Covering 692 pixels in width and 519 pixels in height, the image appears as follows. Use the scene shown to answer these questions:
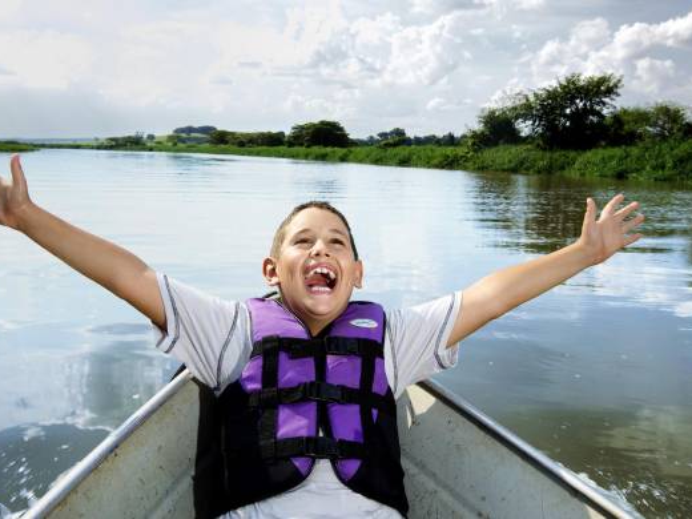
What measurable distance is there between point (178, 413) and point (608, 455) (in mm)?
2350

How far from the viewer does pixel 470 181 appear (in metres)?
30.2

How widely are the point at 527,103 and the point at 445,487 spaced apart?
42.0m

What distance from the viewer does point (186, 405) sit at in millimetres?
2647

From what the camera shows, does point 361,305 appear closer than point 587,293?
Yes

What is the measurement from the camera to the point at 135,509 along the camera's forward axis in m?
2.30

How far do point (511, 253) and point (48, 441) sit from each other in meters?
7.69

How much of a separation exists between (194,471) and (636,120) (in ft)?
136

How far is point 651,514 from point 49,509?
2.60 m

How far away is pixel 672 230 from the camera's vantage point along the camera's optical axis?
43.0ft

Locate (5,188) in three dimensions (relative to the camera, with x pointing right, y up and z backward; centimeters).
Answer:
(-101, 21, -201)

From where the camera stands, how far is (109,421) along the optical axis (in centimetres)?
389

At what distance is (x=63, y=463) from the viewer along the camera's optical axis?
341cm

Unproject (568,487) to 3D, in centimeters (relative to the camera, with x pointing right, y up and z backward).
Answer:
(70, -72, -219)

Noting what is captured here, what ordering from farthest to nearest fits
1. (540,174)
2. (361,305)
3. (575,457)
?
(540,174)
(575,457)
(361,305)

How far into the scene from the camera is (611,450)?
12.3 ft

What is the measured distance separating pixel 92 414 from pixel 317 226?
236cm

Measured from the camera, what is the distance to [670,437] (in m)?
3.97

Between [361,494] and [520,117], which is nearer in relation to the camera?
[361,494]

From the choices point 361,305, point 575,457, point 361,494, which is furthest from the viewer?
point 575,457

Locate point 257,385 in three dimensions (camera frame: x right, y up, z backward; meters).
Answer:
(-0.27, -0.39, -2.12)

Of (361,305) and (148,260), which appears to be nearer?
(361,305)

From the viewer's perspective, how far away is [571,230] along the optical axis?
42.6ft
